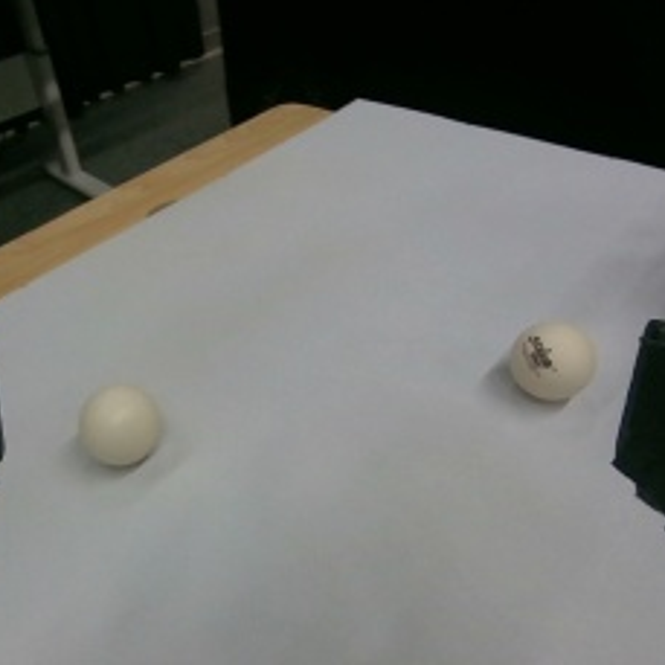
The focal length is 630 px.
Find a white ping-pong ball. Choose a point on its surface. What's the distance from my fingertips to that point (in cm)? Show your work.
Where the fingertips would meet: pixel (303, 360), depth ≈ 11.4 cm
White ping-pong ball: pixel (556, 349), depth ≈ 30.3 cm
Forward = object depth − fingertip depth = 30.3 − 11.4 = 18.9 cm
Right of the fingertips ≈ 13.8 cm
Down from the fingertips ≈ 0.8 cm
Total distance = √(forward² + right² + down²) = √(18.9² + 13.8² + 0.8²) = 23.4 cm
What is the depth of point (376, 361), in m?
0.359
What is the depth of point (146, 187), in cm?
59.0
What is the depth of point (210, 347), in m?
0.380
